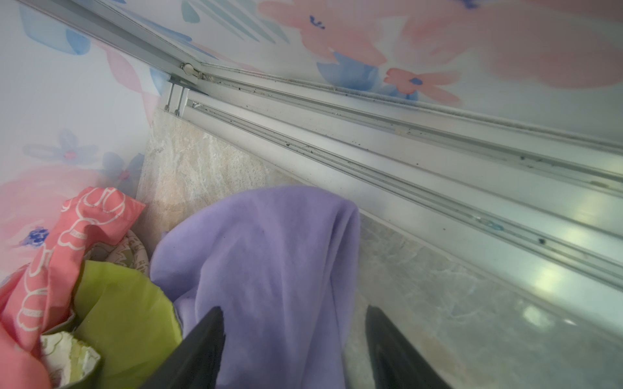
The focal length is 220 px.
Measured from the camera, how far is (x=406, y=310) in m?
0.117

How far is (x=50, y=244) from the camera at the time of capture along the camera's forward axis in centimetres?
18.3

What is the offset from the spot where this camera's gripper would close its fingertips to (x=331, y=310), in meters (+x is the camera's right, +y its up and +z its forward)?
(0.021, -0.011, 0.028)

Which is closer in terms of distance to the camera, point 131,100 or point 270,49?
point 270,49

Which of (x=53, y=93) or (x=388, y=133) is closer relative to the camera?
(x=388, y=133)

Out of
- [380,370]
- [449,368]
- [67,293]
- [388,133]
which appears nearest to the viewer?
[380,370]

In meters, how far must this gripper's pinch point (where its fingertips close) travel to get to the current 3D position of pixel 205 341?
0.036

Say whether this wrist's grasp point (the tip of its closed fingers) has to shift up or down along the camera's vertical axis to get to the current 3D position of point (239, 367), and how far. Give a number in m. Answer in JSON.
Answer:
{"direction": "down", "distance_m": 0.029}

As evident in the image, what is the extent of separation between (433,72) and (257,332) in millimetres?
157

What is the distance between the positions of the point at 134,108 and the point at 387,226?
0.354 m

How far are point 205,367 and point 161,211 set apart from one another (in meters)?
0.236

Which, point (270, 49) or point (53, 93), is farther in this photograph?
point (53, 93)

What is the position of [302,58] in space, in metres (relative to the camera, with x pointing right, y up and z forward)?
(0.005, 0.094, 0.162)

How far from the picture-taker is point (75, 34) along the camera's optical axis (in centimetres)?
23.9

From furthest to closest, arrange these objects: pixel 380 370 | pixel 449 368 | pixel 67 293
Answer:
pixel 67 293
pixel 449 368
pixel 380 370

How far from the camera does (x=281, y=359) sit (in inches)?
4.21

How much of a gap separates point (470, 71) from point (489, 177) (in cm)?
6.3

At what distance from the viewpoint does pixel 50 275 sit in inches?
7.08

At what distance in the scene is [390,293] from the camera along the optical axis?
4.78 inches

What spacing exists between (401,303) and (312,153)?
11.2 centimetres

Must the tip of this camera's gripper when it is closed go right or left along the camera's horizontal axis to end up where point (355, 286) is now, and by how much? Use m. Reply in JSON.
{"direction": "right", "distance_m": 0.036}

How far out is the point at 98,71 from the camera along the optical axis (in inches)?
10.34

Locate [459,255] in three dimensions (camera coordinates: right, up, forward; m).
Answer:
(0.088, -0.031, 0.117)

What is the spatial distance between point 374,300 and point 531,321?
0.064 meters

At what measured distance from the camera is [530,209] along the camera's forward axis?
10.5 cm

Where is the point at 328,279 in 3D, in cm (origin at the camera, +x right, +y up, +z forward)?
(1.7, -4.2, 11.3)

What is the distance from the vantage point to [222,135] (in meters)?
0.231
